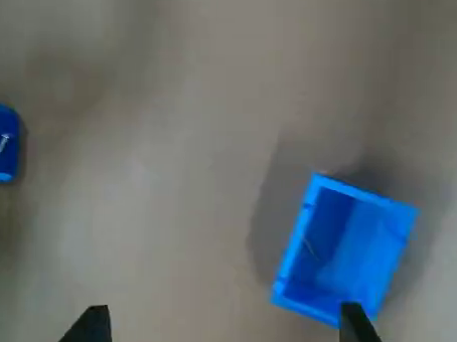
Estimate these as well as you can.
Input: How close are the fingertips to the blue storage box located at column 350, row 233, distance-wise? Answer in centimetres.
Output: 36 cm
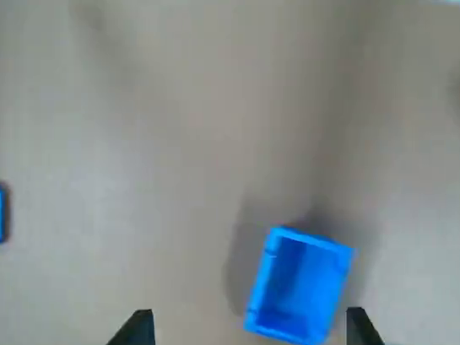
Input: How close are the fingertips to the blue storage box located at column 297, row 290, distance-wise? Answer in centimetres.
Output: 39 cm
